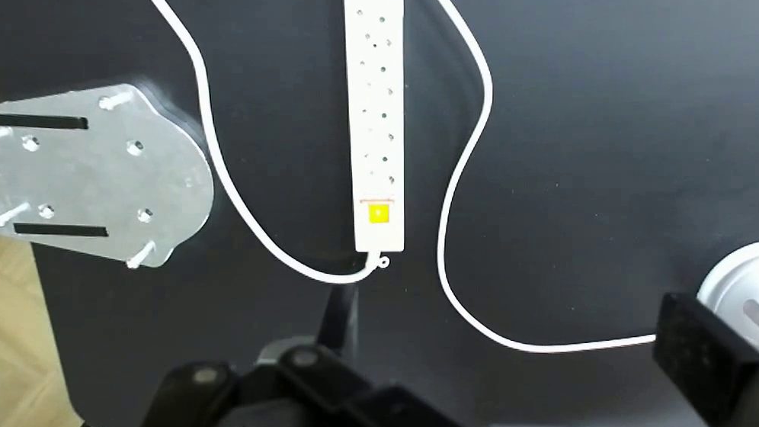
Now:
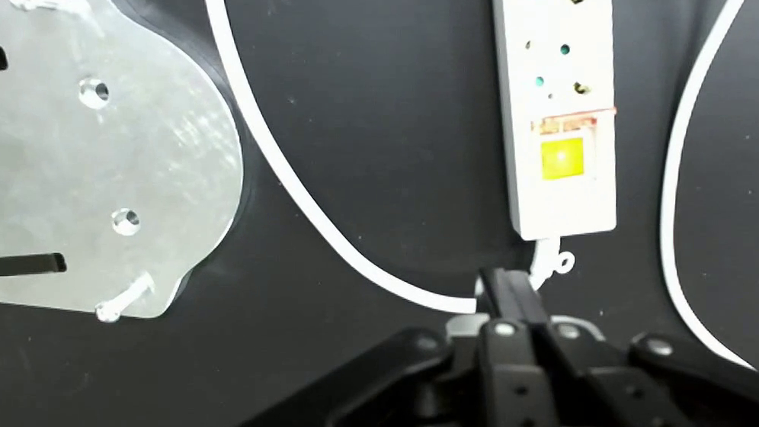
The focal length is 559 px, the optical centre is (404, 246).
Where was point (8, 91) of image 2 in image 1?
[87, 141]
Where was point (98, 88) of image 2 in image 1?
[137, 144]
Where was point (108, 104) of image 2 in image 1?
[142, 154]
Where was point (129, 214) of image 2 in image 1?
[147, 211]
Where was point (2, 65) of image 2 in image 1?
[85, 127]
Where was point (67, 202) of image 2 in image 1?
[113, 201]
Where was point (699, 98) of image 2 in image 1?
[460, 186]
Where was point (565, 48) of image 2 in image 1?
[384, 158]
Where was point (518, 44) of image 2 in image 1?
[360, 155]
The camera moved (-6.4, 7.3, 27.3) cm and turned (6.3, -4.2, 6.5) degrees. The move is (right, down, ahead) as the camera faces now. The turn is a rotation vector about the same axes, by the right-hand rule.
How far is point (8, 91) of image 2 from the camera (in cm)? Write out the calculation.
In image 1: (87, 141)
Lens distortion: small
With the camera's turn undone = (87, 141) rotated by (-6.3, 4.2, -6.5) degrees = (136, 239)
Disparity in y = 239 − 91 = 148 px
Pixels from centre = 239 − 246 = -7 px
Depth = (focal length × move down − pixels from centre × move ahead) ÷ disparity = (559 × 7.3 − (-7) × 27.3) ÷ 148 = (4080.7 − (-191.1)) ÷ 148 = 4271.8 ÷ 148 = 28.9 cm
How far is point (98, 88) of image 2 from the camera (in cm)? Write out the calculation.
In image 1: (137, 144)
Lens distortion: small
With the camera's turn undone = (137, 144) rotated by (-6.3, 4.2, -6.5) degrees = (182, 236)
Disparity in y = 236 − 88 = 148 px
Pixels from centre = 236 − 246 = -10 px
Depth = (focal length × move down − pixels from centre × move ahead) ÷ disparity = (559 × 7.3 − (-10) × 27.3) ÷ 148 = (4080.7 − (-273)) ÷ 148 = 4353.7 ÷ 148 = 29.4 cm
